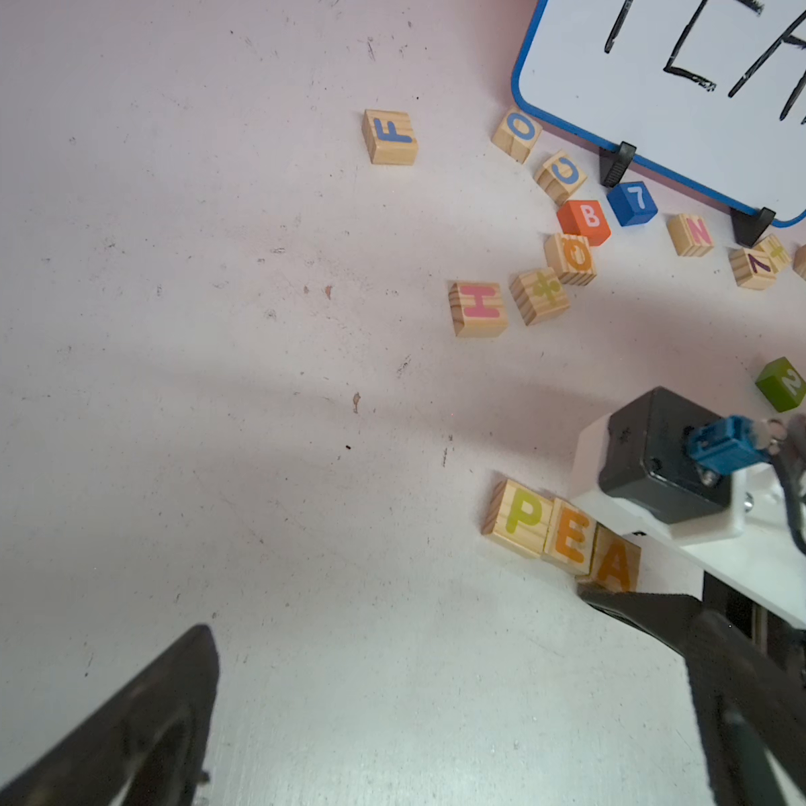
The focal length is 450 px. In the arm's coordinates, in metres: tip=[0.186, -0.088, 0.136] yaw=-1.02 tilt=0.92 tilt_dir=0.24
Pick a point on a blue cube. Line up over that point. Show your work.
Blue cube: at (631, 199)
Where the gripper would land: (329, 621)
Gap right in the image ≈ 0.208 m
Gap up in the image ≈ 0.278 m
Image right, in the arm's axes = (cos(yaw), sin(yaw)) = (cos(-1.02), sin(-1.02)) = (0.523, -0.852)
Image up, in the arm's axes = (-sin(yaw), cos(yaw)) = (0.852, 0.523)
Move = gap right * image right + gap up * image up = 0.208 * (0.523, -0.852) + 0.278 * (0.852, 0.523) = (0.346, -0.032) m
Target = tip + move = (0.186, -0.088) + (0.346, -0.032) = (0.532, -0.120) m
Distance to move = sqrt(0.346^2 + (-0.032)^2) = 0.347 m
Lined up already (within 0.02 m)? 0.347 >= 0.02, so no
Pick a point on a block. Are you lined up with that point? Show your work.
Block: at (389, 129)
Where the gripper would land: (329, 621)
Gap right in the image ≈ 0.013 m
Gap up in the image ≈ 0.270 m
Image right, in the arm's axes = (cos(yaw), sin(yaw)) = (cos(-1.02), sin(-1.02)) = (0.523, -0.852)
Image up, in the arm's axes = (-sin(yaw), cos(yaw)) = (0.852, 0.523)
Move = gap right * image right + gap up * image up = 0.013 * (0.523, -0.852) + 0.270 * (0.852, 0.523) = (0.237, 0.130) m
Target = tip + move = (0.186, -0.088) + (0.237, 0.130) = (0.423, 0.042) m
Distance to move = sqrt(0.237^2 + 0.130^2) = 0.270 m
Lined up (within 0.02 m)? 0.270 >= 0.02, so no
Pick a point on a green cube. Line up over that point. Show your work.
Green cube: at (783, 384)
Where the gripper would land: (329, 621)
Gap right in the image ≈ 0.329 m
Gap up in the image ≈ 0.148 m
Image right, in the arm's axes = (cos(yaw), sin(yaw)) = (cos(-1.02), sin(-1.02)) = (0.523, -0.852)
Image up, in the arm's axes = (-sin(yaw), cos(yaw)) = (0.852, 0.523)
Move = gap right * image right + gap up * image up = 0.329 * (0.523, -0.852) + 0.148 * (0.852, 0.523) = (0.298, -0.203) m
Target = tip + move = (0.186, -0.088) + (0.298, -0.203) = (0.484, -0.291) m
Distance to move = sqrt(0.298^2 + (-0.203)^2) = 0.361 m
Lined up already (within 0.02 m)? 0.361 >= 0.02, so no
